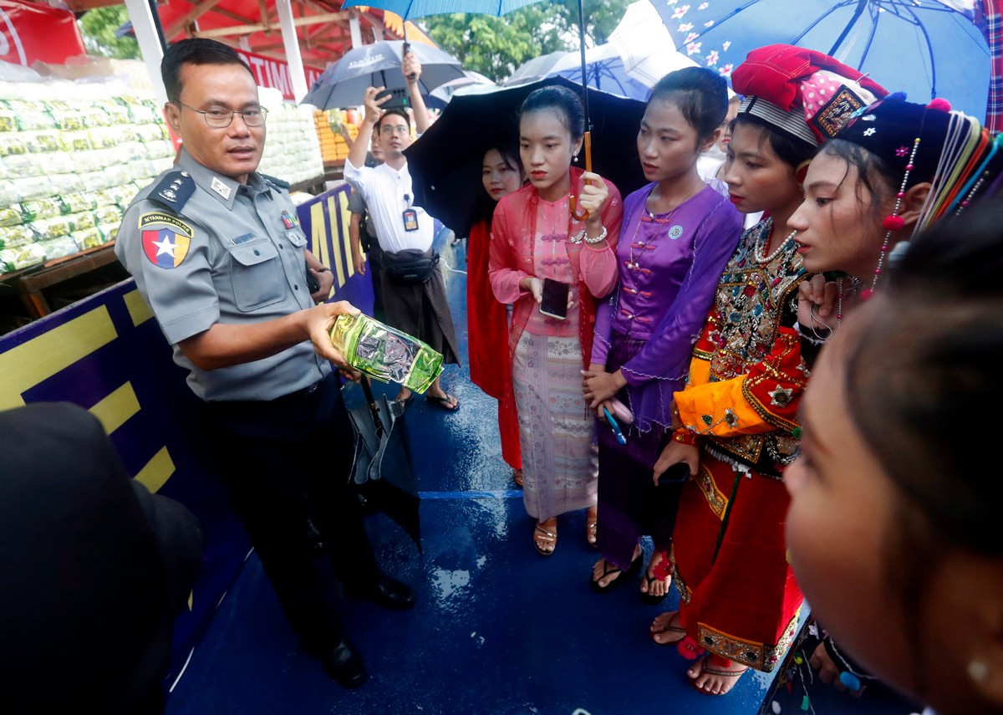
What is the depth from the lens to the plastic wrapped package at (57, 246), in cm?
217.0
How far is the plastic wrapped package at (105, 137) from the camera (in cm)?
244.1
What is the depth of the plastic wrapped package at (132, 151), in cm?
260.4
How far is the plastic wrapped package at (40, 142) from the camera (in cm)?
208.4
